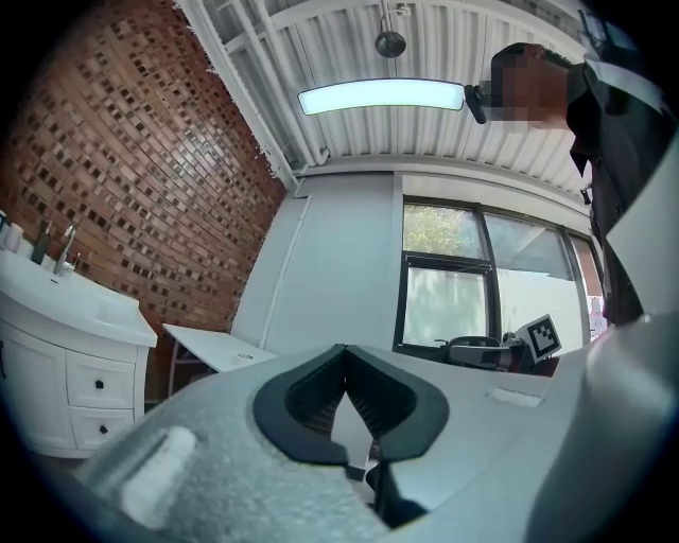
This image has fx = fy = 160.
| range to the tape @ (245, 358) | 65 centimetres. |
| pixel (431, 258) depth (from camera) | 137 centimetres. |
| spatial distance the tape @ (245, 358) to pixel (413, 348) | 116 centimetres. |
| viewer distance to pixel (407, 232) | 161 centimetres. |
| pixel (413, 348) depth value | 112 centimetres. |
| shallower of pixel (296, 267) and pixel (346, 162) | Pixel (296, 267). |
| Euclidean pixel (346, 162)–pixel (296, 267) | 131 centimetres. |
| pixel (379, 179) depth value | 161 centimetres. |
